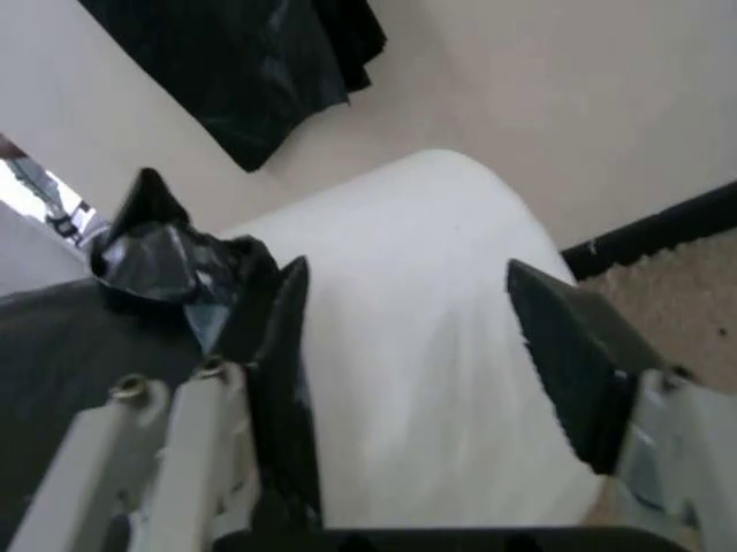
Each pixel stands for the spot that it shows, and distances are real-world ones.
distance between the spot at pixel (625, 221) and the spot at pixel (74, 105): 84.0cm
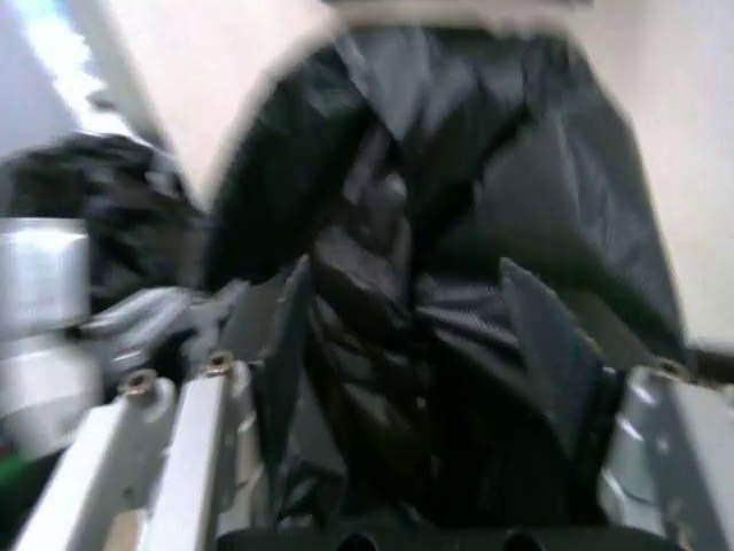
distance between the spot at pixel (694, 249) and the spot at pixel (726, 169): 7.9cm
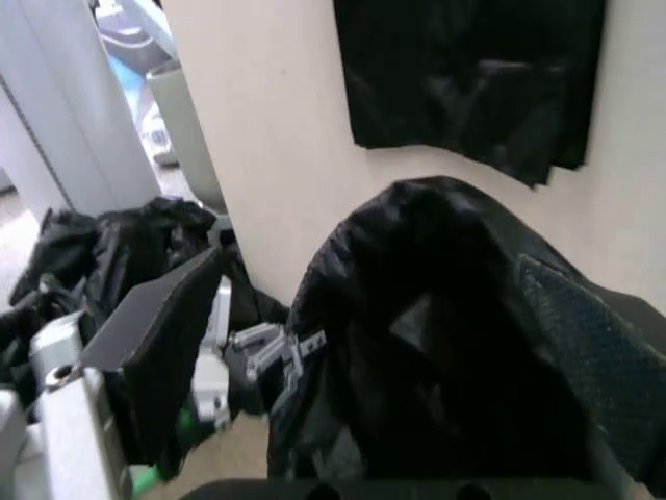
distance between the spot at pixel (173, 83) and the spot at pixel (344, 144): 72.9cm
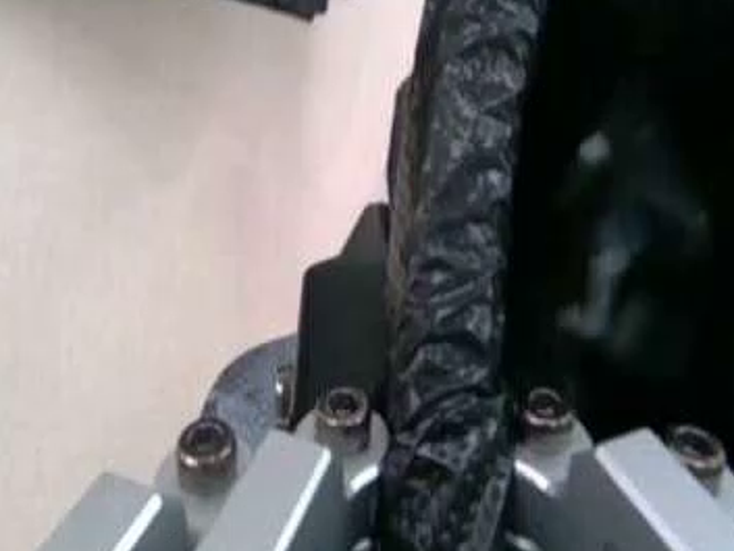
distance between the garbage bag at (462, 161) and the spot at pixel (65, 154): 34.7cm
